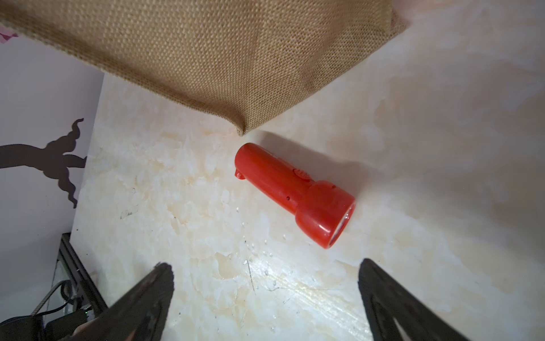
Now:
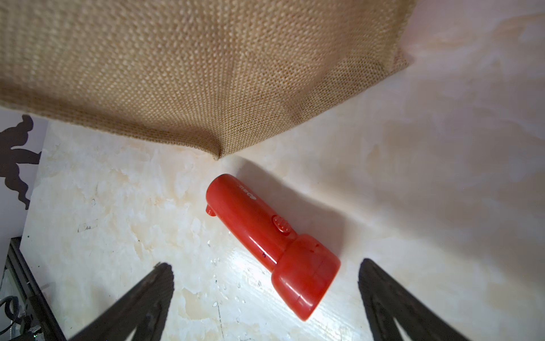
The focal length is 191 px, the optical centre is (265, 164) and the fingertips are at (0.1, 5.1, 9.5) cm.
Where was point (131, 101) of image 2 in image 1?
[181, 70]
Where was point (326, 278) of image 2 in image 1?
[342, 210]
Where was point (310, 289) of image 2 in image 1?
[328, 220]
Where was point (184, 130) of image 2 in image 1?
[216, 104]
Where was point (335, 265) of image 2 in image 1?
[350, 200]
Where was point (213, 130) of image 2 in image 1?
[239, 104]
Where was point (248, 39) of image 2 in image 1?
[269, 8]
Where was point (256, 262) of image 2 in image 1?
[280, 216]
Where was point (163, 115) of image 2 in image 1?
[202, 85]
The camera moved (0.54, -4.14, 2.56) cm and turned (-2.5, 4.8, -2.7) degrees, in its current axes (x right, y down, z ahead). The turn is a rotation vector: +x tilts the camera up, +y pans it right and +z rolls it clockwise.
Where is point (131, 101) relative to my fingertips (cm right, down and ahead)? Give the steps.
Match in image 1: (181, 70)
Lens distortion: small, but non-square pixels can throw off triangulation
Depth ≈ 10.9 cm
Right of the camera ≈ -7.7 cm
Down from the camera ≈ -3.3 cm
From the fingertips = (right, down, depth) - fingertips = (-7.7, -3.3, 10.9) - (0.1, 5.1, 9.5) = (-7.8, -8.4, 1.4) cm
Would the fingertips close on that exact spot? no
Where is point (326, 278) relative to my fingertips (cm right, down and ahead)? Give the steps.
Match in image 1: (342, 210)
Lens distortion: small
Without the rotation = (342, 210) rotated by (2.5, -4.8, 2.7) degrees = (321, 203)
Parallax in y = 203 - 278 = -75 px
Pixels from centre = 203 - 164 = 39 px
Depth = (focal length · move down - pixels from centre · move ahead) / parallax = (191 · (-4.14) - 39 · 2.56) / (-75) = (-790.74 - 99.84) / (-75) = -890.58 / (-75) = 11.9 cm
Right of the camera ≈ 3.8 cm
Down from the camera ≈ 6.7 cm
From the fingertips = (right, down, depth) - fingertips = (3.8, 6.7, 11.9) - (0.1, 5.1, 9.5) = (3.7, 1.6, 2.4) cm
Would the fingertips close on that exact spot? no
